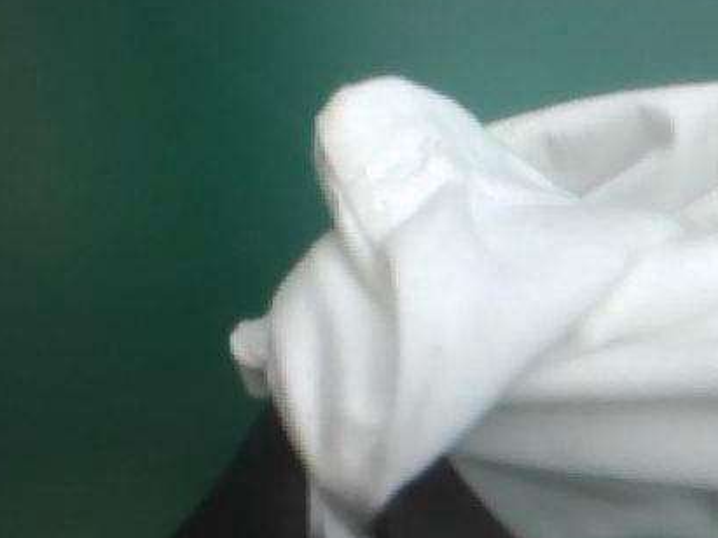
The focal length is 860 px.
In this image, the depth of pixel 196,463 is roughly 27.0 centimetres.
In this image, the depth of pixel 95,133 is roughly 29.9 centimetres.
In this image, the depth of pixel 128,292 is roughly 28.5 centimetres.
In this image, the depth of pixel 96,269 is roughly 28.8 centimetres.
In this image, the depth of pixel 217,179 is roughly 29.1 centimetres.
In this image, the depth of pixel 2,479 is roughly 27.5 centimetres.
